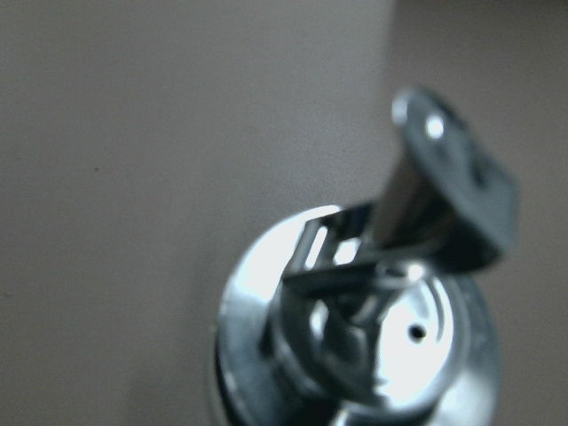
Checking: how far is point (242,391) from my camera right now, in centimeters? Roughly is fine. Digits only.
7

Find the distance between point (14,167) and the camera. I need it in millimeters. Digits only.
277

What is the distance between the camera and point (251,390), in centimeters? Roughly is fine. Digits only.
7

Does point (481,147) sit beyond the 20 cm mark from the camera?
Yes.

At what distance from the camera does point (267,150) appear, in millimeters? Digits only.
304

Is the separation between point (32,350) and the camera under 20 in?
Yes.

